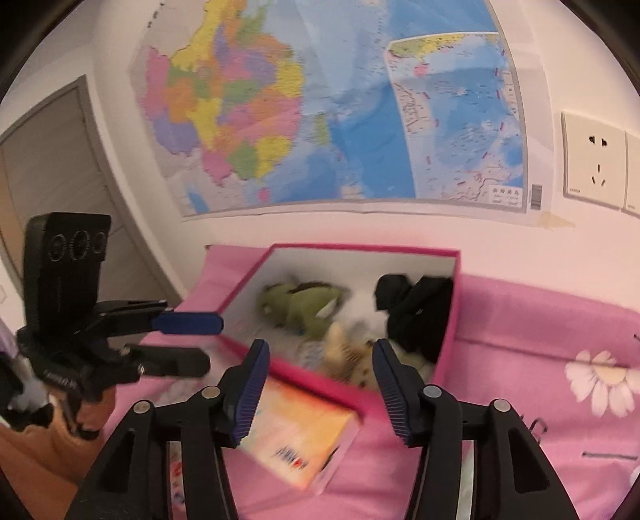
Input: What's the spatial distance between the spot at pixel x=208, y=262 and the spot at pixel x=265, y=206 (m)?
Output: I get 0.306m.
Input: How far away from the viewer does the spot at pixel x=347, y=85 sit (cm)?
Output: 21.4cm or so.
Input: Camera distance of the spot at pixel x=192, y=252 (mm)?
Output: The spot at pixel x=192, y=252 sits about 868mm away.
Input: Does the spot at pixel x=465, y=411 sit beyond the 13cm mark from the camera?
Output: Nope.
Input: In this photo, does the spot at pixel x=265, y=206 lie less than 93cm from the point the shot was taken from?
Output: Yep.
